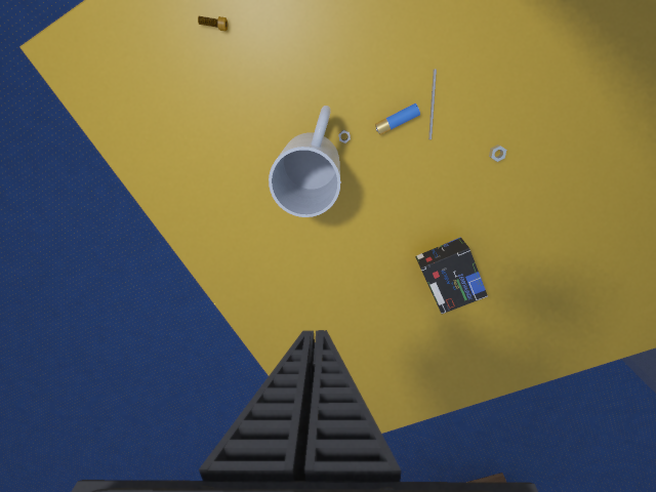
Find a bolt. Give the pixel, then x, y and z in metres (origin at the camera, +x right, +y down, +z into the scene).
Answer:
[214,23], at (-0.118, -0.231, 0.369)

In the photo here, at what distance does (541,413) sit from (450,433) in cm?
48.8

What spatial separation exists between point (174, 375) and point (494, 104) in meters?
1.915

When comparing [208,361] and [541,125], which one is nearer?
[541,125]

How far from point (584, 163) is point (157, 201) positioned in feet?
1.762

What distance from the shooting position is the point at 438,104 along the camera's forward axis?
1.335ft

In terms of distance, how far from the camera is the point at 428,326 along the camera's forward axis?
0.541 meters

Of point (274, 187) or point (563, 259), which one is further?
point (563, 259)

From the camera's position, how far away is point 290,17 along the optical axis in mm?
374

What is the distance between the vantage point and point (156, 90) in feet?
1.334

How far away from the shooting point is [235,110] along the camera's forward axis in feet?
1.358

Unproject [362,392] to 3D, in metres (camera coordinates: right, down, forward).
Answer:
(0.058, 0.247, 0.602)

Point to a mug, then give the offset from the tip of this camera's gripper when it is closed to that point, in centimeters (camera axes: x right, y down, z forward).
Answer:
[306, 172], offset (-2.2, -12.5, 31.8)

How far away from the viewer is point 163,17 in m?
0.376

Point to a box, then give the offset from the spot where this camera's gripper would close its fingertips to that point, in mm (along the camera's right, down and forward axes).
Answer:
(452, 275), offset (166, 3, 341)

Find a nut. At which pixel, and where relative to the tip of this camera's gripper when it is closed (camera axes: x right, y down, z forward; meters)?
(346, 139), offset (0.026, -0.160, 0.298)

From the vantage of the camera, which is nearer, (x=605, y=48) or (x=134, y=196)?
(x=605, y=48)

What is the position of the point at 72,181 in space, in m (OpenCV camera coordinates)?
(-1.007, -0.252, 1.399)

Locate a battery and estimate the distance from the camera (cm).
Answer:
(398, 119), 40.1 cm

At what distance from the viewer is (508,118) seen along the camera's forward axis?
1.352 ft

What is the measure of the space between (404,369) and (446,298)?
0.168 metres

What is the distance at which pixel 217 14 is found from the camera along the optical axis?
1.227ft
